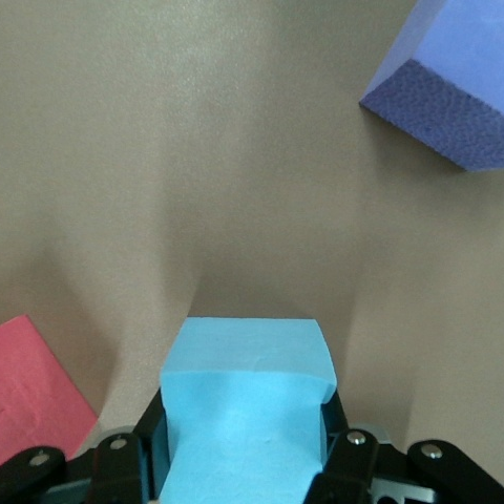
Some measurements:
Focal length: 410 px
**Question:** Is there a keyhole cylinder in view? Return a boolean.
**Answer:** False

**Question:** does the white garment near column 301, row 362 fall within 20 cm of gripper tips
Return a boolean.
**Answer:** The camera can't see the white garment from here.

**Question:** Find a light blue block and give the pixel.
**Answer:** column 246, row 405

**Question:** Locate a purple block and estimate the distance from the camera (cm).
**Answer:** column 491, row 83, 12 cm

